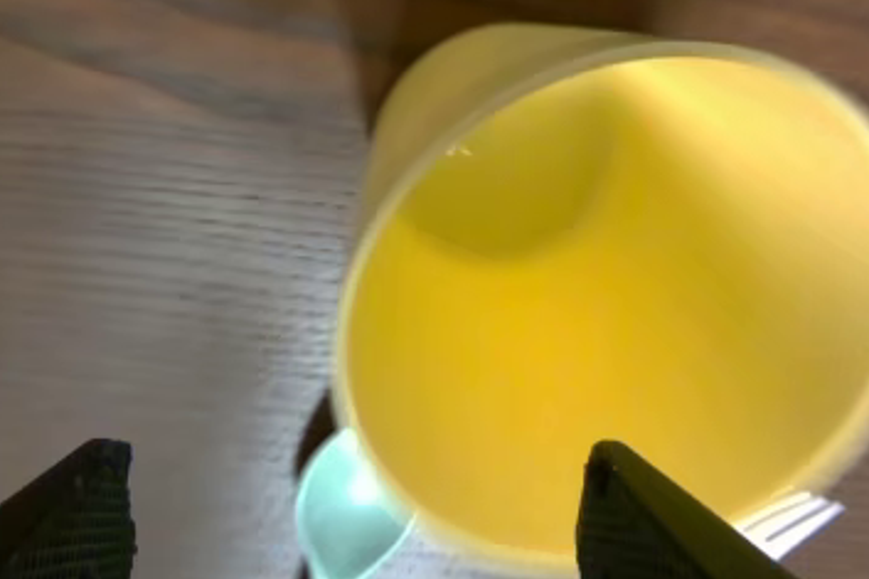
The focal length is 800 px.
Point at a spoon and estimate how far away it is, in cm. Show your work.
Position in the image: (350, 523)
Endpoints: (300, 535), (406, 538)
Size in the image = sqrt((406 - 300)**2 + (538 - 535)**2) = 106 px
Physical size ~ 2.8 cm
Distance from the camera = focal length * physical size / size in the image = 800 * 2.8 / 106 = 21.1 cm
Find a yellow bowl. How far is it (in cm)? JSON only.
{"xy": [641, 274], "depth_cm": 15.8}
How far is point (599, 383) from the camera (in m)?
0.144
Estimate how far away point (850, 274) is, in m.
0.112
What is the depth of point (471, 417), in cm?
13.5
